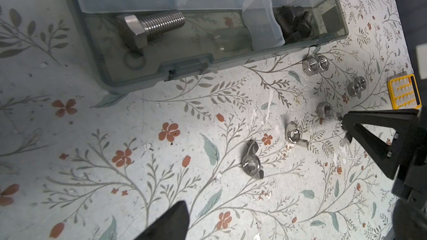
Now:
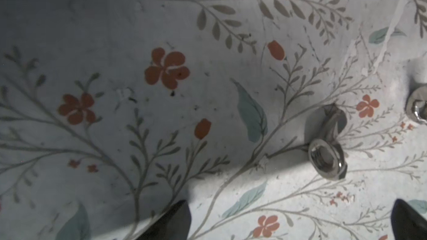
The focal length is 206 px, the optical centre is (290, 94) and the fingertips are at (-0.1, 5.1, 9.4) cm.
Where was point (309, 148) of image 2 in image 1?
[242, 164]
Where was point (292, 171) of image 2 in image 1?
[235, 180]
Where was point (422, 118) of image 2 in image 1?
[294, 141]
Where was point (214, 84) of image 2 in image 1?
[192, 137]
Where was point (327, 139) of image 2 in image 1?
[250, 153]
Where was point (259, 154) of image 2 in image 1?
[216, 172]
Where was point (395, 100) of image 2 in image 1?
[279, 134]
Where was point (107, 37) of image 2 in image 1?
[142, 120]
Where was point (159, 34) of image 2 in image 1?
[166, 116]
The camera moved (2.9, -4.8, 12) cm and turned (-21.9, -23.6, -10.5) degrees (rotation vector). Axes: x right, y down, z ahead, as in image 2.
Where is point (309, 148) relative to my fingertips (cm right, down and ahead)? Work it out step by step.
Same point in image 1: (242, 164)
Lens distortion: small, but non-square pixels can throw off triangulation
Depth by eye: about 11.2 cm
Right of the camera = (x - centre x) * depth / focal length = (309 - 290) * 11.2 / 206 = 1.0 cm
Down from the camera = (y - centre y) * depth / focal length = (148 - 94) * 11.2 / 206 = 2.9 cm
From the fingertips = (right, down, depth) - fingertips = (1.0, 2.9, 11.2) - (-0.1, 5.1, 9.4) = (1.1, -2.2, 1.8) cm
If I closed now, would that point be between the fingertips? no
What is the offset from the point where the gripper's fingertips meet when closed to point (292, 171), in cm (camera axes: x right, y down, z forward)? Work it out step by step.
Same point in image 1: (235, 180)
Lens distortion: small
With the camera's turn undone = (235, 180) rotated by (21.9, 23.6, 10.5) degrees = (316, 92)
Parallax in y = 92 - 171 = -79 px
Pixels from centre = 92 - 94 = -2 px
Depth = (focal length * move down - pixels from centre * move ahead) / parallax = (206 * (-4.8) - (-2) * 12) / (-79) = (-988.8 - (-24)) / (-79) = -964.8 / (-79) = 12.2 cm
Right of the camera: about 0.1 cm
Down from the camera: about 4.3 cm
From the fingertips = (right, down, depth) - fingertips = (0.1, 4.3, 12.2) - (-0.1, 5.1, 9.4) = (0.2, -0.8, 2.8) cm
If I closed now, would that point be between the fingertips? no
